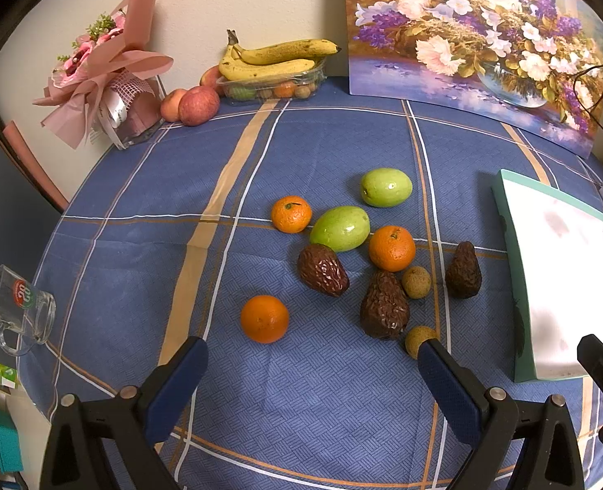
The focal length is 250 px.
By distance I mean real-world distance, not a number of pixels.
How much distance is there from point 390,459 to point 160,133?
578mm

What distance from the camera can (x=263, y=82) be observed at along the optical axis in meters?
0.35

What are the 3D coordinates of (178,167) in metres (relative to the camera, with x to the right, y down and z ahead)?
(-0.177, -0.114, 0.322)

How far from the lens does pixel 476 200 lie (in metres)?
0.23

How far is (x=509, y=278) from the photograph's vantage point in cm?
18.0

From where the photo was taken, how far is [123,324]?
205 mm

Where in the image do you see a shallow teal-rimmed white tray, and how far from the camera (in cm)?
(508, 230), 18.7 cm

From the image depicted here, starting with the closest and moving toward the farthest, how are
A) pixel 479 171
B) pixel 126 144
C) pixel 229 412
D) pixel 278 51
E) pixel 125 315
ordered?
pixel 229 412
pixel 125 315
pixel 479 171
pixel 278 51
pixel 126 144

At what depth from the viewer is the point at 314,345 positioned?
0.18 meters

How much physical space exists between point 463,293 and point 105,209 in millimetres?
475

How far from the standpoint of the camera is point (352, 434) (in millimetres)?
138

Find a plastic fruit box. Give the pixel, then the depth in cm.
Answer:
(257, 90), 37.6 cm

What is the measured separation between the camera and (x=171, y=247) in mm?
245

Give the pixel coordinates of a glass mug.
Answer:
(21, 310)

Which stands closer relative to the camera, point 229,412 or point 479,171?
point 229,412

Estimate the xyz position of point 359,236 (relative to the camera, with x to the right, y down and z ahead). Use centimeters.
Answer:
(4.6, -0.7, 19.8)

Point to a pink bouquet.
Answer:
(101, 78)

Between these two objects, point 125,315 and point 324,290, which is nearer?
point 324,290

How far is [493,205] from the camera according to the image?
0.22 m

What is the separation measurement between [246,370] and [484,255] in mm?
238

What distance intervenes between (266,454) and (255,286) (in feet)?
0.46
